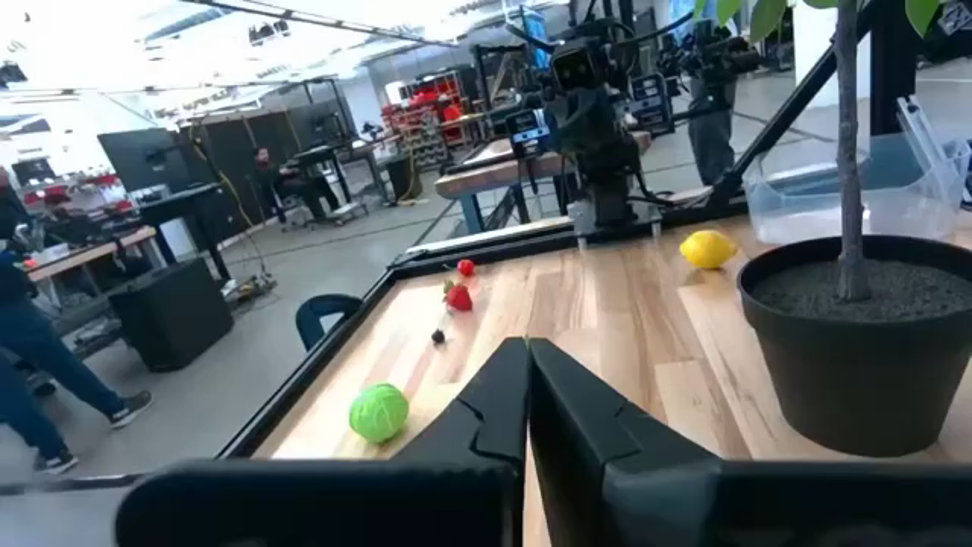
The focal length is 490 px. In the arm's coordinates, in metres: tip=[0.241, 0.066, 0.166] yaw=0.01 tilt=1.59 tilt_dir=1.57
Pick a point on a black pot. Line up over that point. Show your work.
Black pot: pixel (866, 374)
Spot straight below the gripper: below the image
Gap right in the image ≈ 0.155 m
Gap up in the image ≈ 0.121 m
Image right, in the arm's axes = (cos(yaw), sin(yaw)) = (cos(0.01), sin(0.01)) = (1.000, 0.010)
Image up, in the arm's axes = (-sin(yaw), cos(yaw)) = (-0.010, 1.000)
Move = gap right * image right + gap up * image up = 0.155 * (1.000, 0.010) + 0.121 * (-0.010, 1.000) = (0.154, 0.123) m
Target = tip + move = (0.241, 0.066) + (0.154, 0.123) = (0.395, 0.189) m
Distance to move = sqrt(0.154^2 + 0.123^2) = 0.197 m
Lined up before moving (within 0.02 m)? 0.197 >= 0.02, so no
